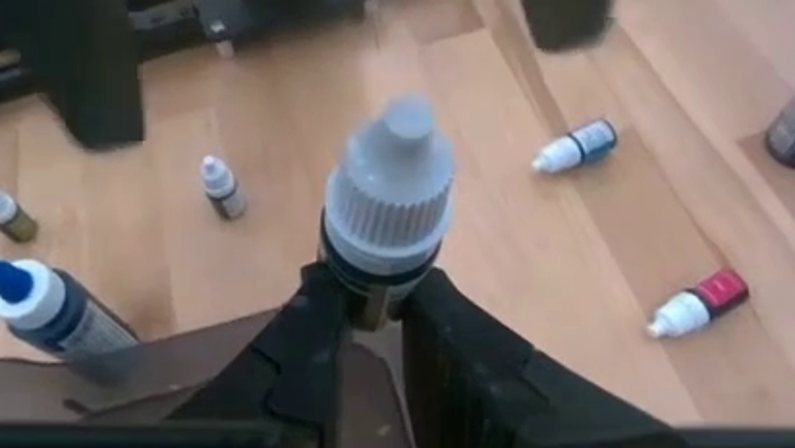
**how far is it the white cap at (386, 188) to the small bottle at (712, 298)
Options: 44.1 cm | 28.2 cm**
28.2 cm

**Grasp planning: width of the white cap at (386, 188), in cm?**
1.7 cm

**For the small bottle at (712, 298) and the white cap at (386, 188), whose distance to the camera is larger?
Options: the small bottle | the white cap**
the small bottle

